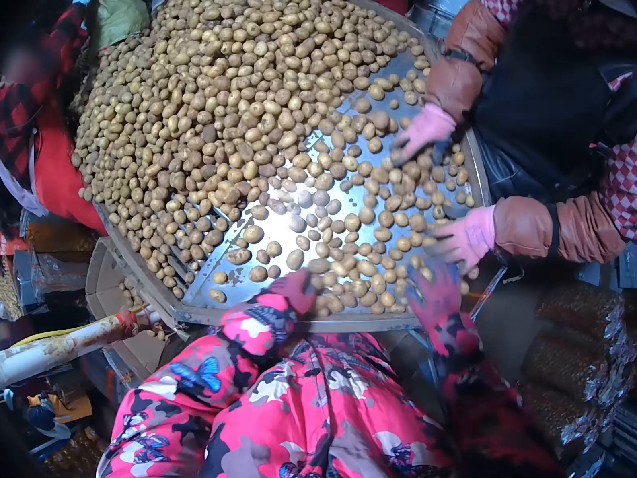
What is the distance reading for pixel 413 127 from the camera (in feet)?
1.39

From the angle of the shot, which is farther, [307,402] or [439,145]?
[439,145]

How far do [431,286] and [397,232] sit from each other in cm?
13.6

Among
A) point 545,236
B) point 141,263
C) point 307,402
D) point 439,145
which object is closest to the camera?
point 307,402

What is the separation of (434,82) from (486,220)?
0.892 feet

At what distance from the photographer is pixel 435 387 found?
0.34 m

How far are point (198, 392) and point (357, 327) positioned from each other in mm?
319

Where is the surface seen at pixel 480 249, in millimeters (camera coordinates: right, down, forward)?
(298, 18, 388)

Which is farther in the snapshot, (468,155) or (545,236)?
(468,155)

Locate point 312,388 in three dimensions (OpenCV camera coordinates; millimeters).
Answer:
(-9, 170, 246)

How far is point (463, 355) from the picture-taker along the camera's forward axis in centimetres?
32.1

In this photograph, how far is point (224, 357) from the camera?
27.9cm

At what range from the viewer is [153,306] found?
46.4 cm

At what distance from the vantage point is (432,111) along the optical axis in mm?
386

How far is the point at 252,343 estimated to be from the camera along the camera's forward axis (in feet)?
1.02

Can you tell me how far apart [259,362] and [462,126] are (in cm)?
61.8

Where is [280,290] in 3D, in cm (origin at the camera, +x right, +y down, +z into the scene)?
(-6.3, 8.5, 40.2)

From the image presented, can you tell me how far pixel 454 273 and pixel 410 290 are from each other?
9.8 cm

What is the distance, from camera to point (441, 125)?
391 millimetres

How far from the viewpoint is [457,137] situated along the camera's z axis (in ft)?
1.55

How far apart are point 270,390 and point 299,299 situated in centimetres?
17.8

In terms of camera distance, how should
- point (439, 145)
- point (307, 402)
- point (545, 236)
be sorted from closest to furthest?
point (307, 402) → point (545, 236) → point (439, 145)

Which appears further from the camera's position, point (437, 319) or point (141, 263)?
point (141, 263)
